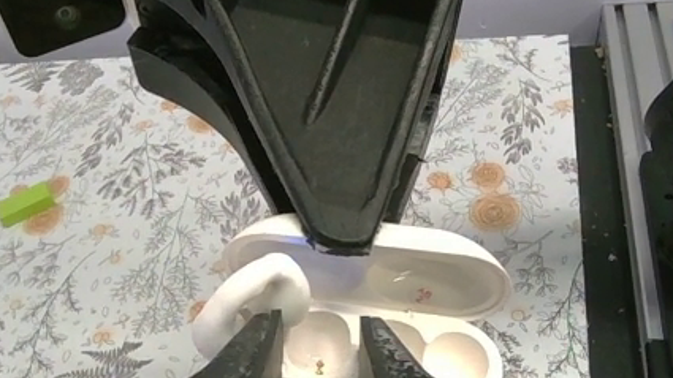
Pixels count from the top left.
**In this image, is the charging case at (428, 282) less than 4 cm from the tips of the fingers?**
yes

